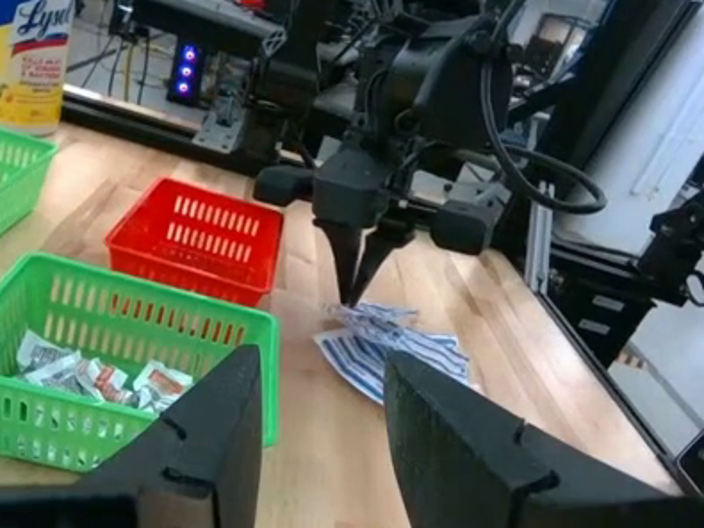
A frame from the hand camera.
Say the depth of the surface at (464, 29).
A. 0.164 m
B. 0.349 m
B
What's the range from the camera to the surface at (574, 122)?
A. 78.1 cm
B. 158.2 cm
A
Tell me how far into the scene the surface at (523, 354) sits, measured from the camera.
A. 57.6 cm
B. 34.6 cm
A
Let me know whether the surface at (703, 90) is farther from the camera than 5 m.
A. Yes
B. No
B
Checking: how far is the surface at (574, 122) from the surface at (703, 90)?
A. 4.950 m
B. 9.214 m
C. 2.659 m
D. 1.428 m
C
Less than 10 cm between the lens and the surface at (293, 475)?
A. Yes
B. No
B
